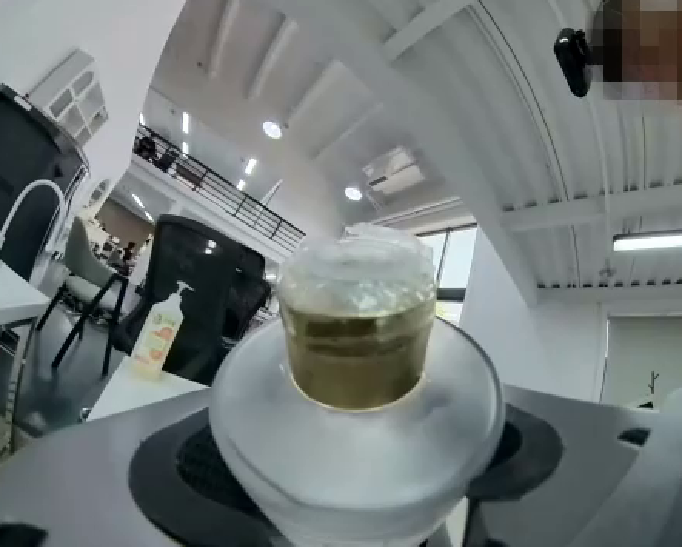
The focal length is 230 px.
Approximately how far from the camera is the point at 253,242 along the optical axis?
19.545ft

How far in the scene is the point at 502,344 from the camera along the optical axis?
3.07 meters

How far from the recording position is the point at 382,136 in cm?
511.6

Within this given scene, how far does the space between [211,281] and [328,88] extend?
227.25 inches

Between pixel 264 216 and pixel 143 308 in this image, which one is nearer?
pixel 143 308

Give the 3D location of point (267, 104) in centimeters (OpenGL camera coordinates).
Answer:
(-218.7, 485.5, -566.1)

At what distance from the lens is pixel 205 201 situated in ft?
16.95

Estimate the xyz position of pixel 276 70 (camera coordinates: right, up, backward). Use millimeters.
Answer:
(-1688, 5056, -4586)

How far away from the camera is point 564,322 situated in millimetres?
2441

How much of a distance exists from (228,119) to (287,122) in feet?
5.57

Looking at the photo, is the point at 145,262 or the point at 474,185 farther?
the point at 145,262

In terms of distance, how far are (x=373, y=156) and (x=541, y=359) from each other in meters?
5.80

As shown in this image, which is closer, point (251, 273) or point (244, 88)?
point (251, 273)

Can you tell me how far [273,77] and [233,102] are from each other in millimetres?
1457

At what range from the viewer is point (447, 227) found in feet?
17.21

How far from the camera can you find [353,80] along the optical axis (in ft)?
13.71

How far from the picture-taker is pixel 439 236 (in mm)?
5420
